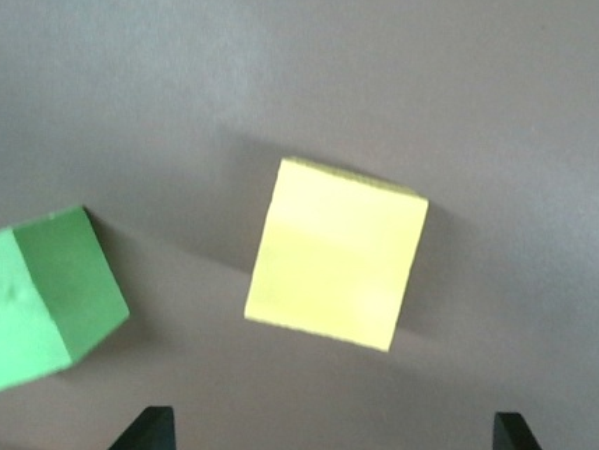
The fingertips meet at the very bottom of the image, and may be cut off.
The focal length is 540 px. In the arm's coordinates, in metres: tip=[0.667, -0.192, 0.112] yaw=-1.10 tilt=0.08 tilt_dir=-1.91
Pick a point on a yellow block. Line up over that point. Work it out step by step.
Yellow block: pixel (337, 255)
Where the gripper would land: (336, 322)
Error right in the picture ≈ 0.003 m
Error up in the picture ≈ 0.047 m
Picture right, in the arm's axes = (cos(yaw), sin(yaw)) = (cos(-1.10), sin(-1.10)) = (0.454, -0.891)
Picture up, in the arm's axes = (-sin(yaw), cos(yaw)) = (0.891, 0.454)
Move = error right * picture right + error up * picture up = 0.003 * (0.454, -0.891) + 0.047 * (0.891, 0.454) = (0.043, 0.019) m
New position = tip + move = (0.667, -0.192) + (0.043, 0.019) = (0.710, -0.173) m
Length of the move = sqrt(0.043^2 + 0.019^2) = 0.047 m
Already lined up (within 0.02 m)? 0.047 >= 0.02, so no
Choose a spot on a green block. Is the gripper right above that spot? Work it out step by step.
Green block: pixel (16, 306)
Where the gripper would land: (336, 322)
Error right in the picture ≈ -0.124 m
Error up in the picture ≈ 0.030 m
Picture right, in the arm's axes = (cos(yaw), sin(yaw)) = (cos(-1.10), sin(-1.10)) = (0.454, -0.891)
Picture up, in the arm's axes = (-sin(yaw), cos(yaw)) = (0.891, 0.454)
Move = error right * picture right + error up * picture up = -0.124 * (0.454, -0.891) + 0.030 * (0.891, 0.454) = (-0.030, 0.124) m
New position = tip + move = (0.667, -0.192) + (-0.030, 0.124) = (0.637, -0.068) m
Length of the move = sqrt((-0.030)^2 + 0.124^2) = 0.128 m
Lined up (within 0.02 m)? 0.128 >= 0.02, so no
